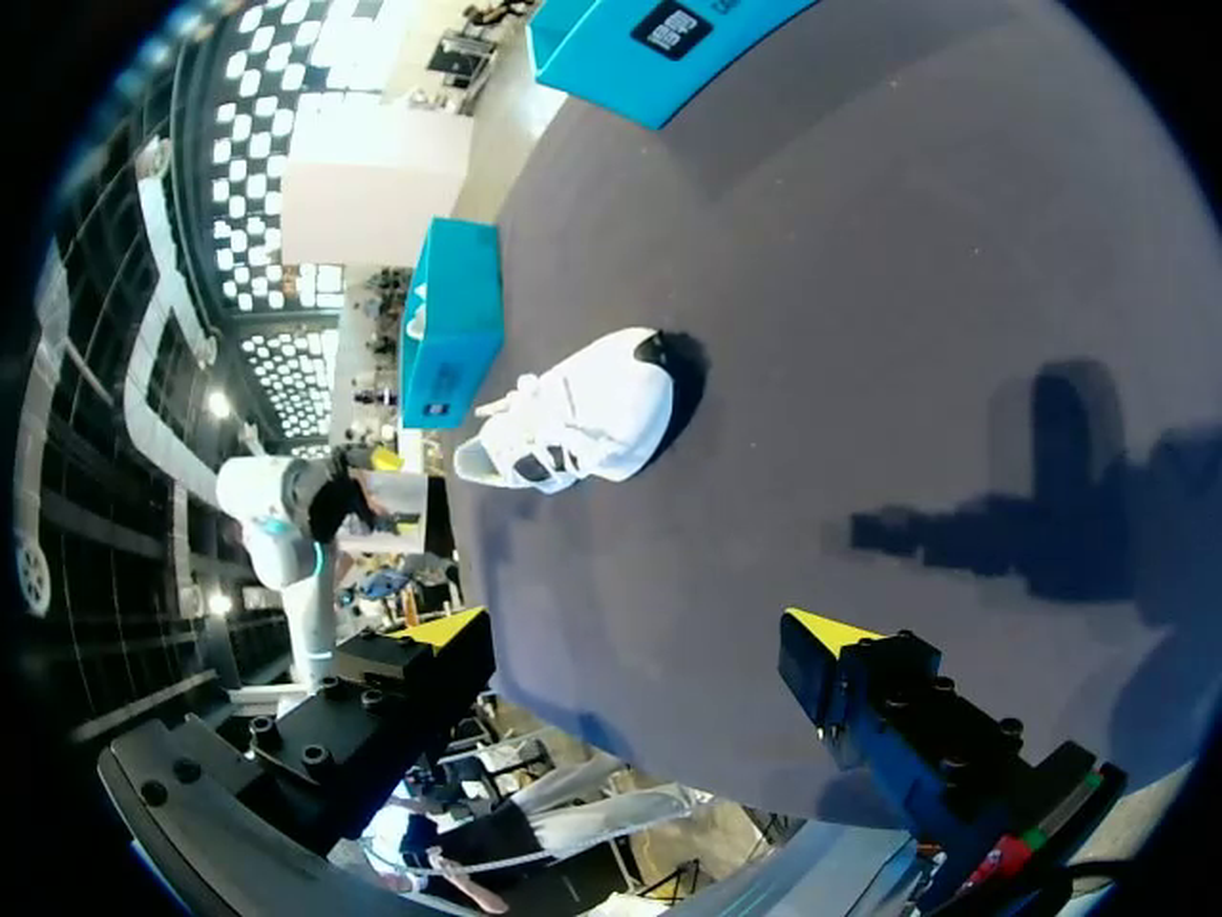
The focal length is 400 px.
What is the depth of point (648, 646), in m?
0.366
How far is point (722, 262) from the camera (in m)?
0.269
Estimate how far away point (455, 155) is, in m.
3.893
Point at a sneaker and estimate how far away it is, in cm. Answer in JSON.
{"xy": [569, 430], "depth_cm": 31.5}
